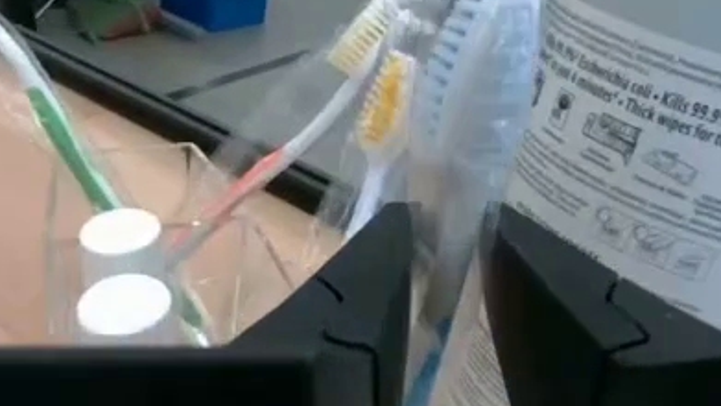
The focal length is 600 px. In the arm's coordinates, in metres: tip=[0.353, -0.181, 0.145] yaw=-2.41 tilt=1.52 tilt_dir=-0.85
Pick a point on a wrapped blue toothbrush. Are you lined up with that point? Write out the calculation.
Wrapped blue toothbrush: at (474, 65)
Spot straight below the gripper: (443, 224)
Gap right in the image: about -0.001 m
Gap up in the image: about -0.003 m
Image right, in the arm's axes = (cos(yaw), sin(yaw)) = (cos(-2.41), sin(-2.41)) = (-0.744, -0.668)
Image up, in the arm's axes = (-sin(yaw), cos(yaw)) = (0.668, -0.744)
Move = gap right * image right + gap up * image up = -0.001 * (-0.744, -0.668) + (-0.003) * (0.668, -0.744) = (-0.001, 0.003) m
New position = tip + move = (0.353, -0.181) + (-0.001, 0.003) = (0.352, -0.178) m
Length of the move = sqrt((-0.001)^2 + 0.003^2) = 0.003 m
Lined up (within 0.02 m)? 0.003 < 0.02, so yes
